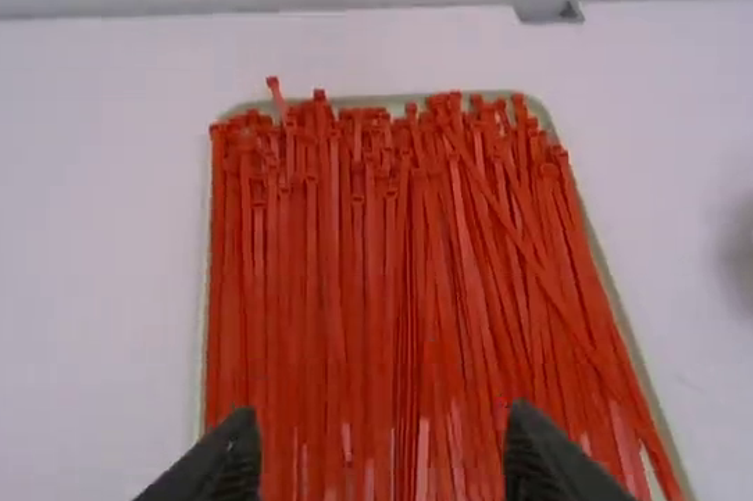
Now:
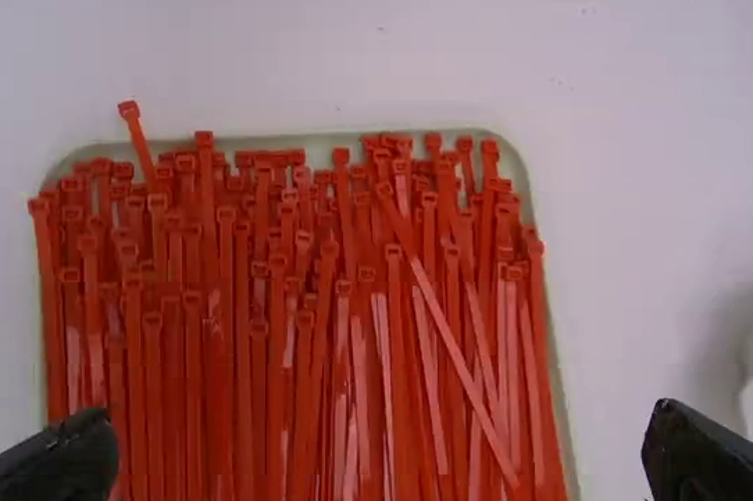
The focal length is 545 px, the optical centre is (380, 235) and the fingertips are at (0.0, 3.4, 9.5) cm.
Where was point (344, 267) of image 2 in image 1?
[417, 163]
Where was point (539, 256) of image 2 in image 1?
[566, 161]
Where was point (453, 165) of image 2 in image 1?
[493, 112]
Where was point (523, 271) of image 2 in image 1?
[553, 169]
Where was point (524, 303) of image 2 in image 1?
[558, 190]
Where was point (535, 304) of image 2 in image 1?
[567, 191]
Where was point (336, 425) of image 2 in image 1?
[417, 260]
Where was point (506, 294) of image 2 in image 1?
[542, 185]
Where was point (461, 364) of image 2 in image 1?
[511, 227]
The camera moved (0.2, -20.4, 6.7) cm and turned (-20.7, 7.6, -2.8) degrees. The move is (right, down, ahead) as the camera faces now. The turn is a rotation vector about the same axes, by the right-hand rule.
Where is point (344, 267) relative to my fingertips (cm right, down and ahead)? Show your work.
Match in image 1: (417, 163)
Lens distortion: small
Corrected for the turn = (417, 163) rotated by (20.7, -7.6, 2.8) degrees = (353, -57)
Disparity in y = -57 − 267 = -324 px
Pixels from centre = -57 − 235 = -292 px
Depth = (focal length × move down − pixels from centre × move ahead) ÷ disparity = (545 × (-20.4) − (-292) × 6.7) ÷ (-324) = (-11118 − (-1956.4)) ÷ (-324) = -9161.6 ÷ (-324) = 28.3 cm
Right of the camera = (x − centre x) × depth ÷ focal length = (344 − 380) × 28.3 ÷ 545 = -1.9 cm
Down from the camera = (y − centre y) × depth ÷ focal length = (267 − 235) × 28.3 ÷ 545 = 1.7 cm
From the fingertips = (right, down, depth) − fingertips = (-1.9, 1.7, 28.3) − (0.0, 3.4, 9.5) = (-1.9, -1.7, 18.8) cm
Would the fingertips close on that exact spot? no
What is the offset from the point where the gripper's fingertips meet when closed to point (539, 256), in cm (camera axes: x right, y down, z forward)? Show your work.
Match in image 1: (566, 161)
Lens distortion: small
Corrected for the turn = (566, 161) rotated by (20.7, -7.6, 2.8) degrees = (514, -44)
Disparity in y = -44 − 256 = -300 px
Pixels from centre = -44 − 235 = -279 px
Depth = (focal length × move down − pixels from centre × move ahead) ÷ disparity = (545 × (-20.4) − (-279) × 6.7) ÷ (-300) = (-11118 − (-1869.3)) ÷ (-300) = -9248.7 ÷ (-300) = 30.8 cm
Right of the camera = (x − centre x) × depth ÷ focal length = (539 − 380) × 30.8 ÷ 545 = 9.0 cm
Down from the camera = (y − centre y) × depth ÷ focal length = (256 − 235) × 30.8 ÷ 545 = 1.2 cm
From the fingertips = (right, down, depth) − fingertips = (9.0, 1.2, 30.8) − (0.0, 3.4, 9.5) = (9.0, -2.2, 21.3) cm
Would the fingertips close on that exact spot? no
